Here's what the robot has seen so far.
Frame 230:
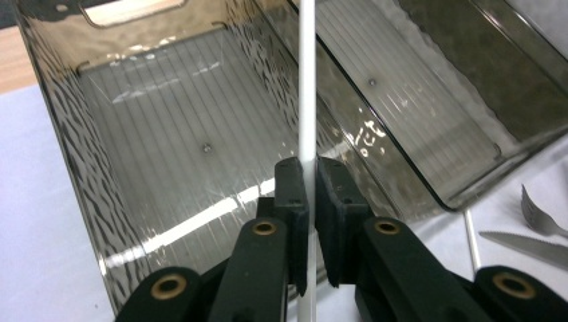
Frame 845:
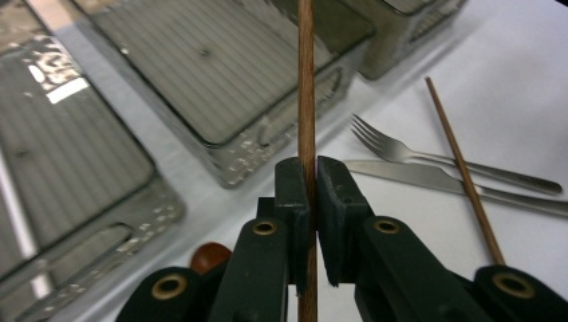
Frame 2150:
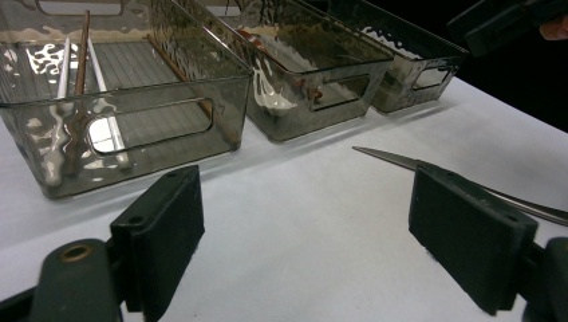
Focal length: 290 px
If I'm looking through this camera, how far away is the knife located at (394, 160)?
30.9cm.

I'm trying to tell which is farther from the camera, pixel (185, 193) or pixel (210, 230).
Pixel (210, 230).

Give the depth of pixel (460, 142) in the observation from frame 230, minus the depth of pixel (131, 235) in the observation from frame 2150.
22.3cm.

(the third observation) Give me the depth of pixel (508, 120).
45.8cm.

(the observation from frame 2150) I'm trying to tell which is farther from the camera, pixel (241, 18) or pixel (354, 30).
Pixel (241, 18).

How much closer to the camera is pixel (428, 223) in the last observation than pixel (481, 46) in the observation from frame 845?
22.9cm.

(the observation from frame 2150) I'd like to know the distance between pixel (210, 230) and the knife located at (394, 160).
20.5cm.

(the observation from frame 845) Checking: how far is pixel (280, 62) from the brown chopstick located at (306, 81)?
21.0cm.

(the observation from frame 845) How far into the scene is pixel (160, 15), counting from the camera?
31.1cm.

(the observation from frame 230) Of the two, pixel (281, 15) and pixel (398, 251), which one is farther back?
Pixel (281, 15).

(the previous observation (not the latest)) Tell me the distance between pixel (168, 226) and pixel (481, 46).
36.7cm.

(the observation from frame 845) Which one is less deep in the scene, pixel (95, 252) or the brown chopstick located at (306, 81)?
The brown chopstick located at (306, 81).

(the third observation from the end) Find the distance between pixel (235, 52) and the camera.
29.1cm.

